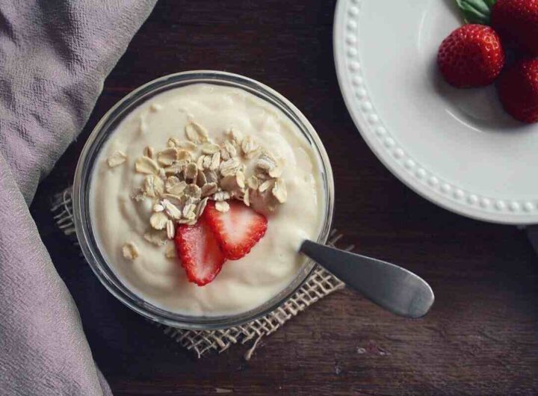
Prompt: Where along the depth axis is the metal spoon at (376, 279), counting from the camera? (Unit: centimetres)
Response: 42.0

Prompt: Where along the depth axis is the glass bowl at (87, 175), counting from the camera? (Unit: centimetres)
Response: 45.5

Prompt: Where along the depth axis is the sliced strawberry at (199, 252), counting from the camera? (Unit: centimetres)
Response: 43.4

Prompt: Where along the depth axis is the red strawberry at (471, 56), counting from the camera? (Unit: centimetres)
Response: 46.9

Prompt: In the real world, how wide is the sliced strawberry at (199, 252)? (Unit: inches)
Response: 0.7

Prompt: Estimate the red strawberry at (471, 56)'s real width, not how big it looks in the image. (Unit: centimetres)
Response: 3.0

